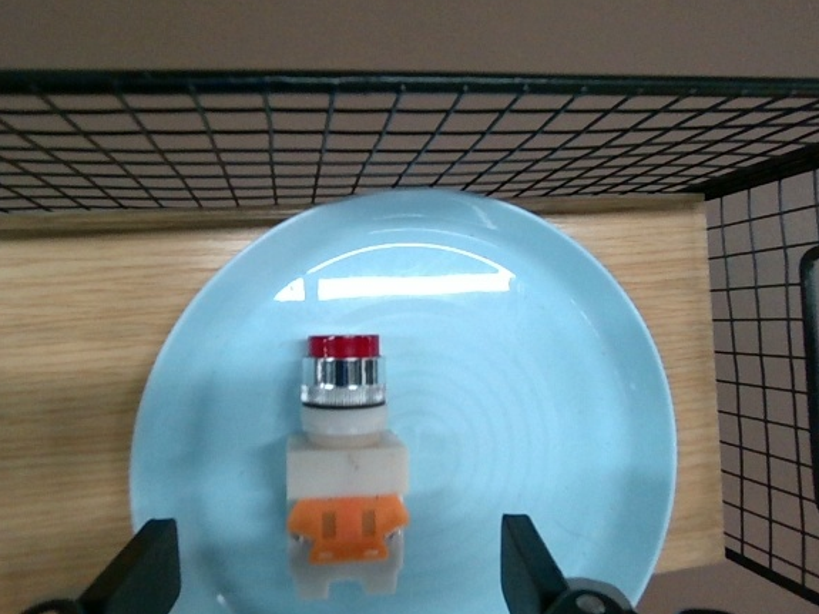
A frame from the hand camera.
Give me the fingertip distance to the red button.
Around 61 millimetres.
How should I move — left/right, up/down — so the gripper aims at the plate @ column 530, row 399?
Right 73 millimetres, up 24 millimetres.
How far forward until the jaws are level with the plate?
Around 66 millimetres.
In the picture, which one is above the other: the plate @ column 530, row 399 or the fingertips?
The plate @ column 530, row 399.
